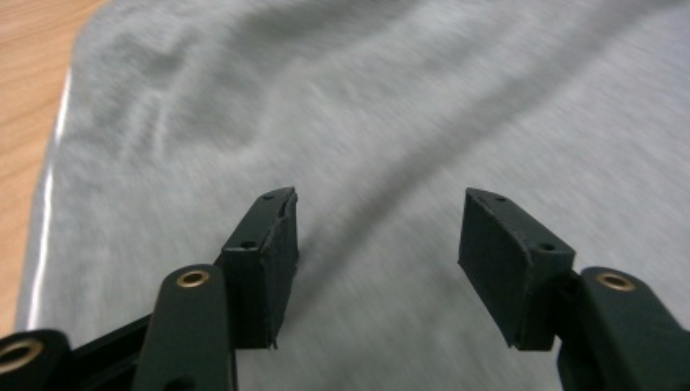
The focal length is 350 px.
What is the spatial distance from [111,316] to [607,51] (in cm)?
22.8

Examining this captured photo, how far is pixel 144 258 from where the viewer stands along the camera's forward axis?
0.394 ft

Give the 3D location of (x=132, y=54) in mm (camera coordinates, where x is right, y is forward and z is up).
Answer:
(-102, 168, 68)

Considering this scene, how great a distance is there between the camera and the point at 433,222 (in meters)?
0.121

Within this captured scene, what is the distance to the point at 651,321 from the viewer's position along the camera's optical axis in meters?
0.054

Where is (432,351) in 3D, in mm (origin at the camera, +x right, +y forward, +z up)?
(26, 102, -46)

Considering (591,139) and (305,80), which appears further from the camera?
(305,80)

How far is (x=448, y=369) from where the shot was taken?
100mm

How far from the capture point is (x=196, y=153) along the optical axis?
0.142 meters

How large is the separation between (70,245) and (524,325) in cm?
14.3

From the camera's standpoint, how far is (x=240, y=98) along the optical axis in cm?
15.6

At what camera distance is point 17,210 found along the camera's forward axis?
0.424 feet

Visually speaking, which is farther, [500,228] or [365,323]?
[365,323]

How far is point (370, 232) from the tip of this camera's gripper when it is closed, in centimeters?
0.9

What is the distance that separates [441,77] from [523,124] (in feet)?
0.128

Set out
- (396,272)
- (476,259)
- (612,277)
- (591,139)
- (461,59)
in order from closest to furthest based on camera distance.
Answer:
(612,277) < (476,259) < (396,272) < (591,139) < (461,59)

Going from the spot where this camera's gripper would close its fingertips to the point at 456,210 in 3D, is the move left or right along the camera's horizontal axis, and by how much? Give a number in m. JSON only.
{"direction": "right", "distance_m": 0.029}

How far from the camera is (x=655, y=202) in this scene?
0.405 ft

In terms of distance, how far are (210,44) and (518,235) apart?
15.9 centimetres

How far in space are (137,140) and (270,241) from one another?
106 millimetres

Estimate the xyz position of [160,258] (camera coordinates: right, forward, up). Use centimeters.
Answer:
(-6.3, 12.0, -2.2)

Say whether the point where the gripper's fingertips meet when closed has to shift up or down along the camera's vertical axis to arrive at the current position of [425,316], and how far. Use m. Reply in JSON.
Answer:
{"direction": "down", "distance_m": 0.030}

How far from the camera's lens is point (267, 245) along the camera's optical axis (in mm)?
72

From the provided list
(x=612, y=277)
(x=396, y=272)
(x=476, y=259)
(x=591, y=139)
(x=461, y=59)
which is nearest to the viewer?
(x=612, y=277)

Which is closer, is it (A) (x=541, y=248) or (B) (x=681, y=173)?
(A) (x=541, y=248)

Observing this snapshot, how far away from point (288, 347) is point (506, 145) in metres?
0.106

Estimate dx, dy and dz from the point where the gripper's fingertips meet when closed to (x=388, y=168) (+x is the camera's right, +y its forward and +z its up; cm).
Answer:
(0.6, 1.9, 1.6)
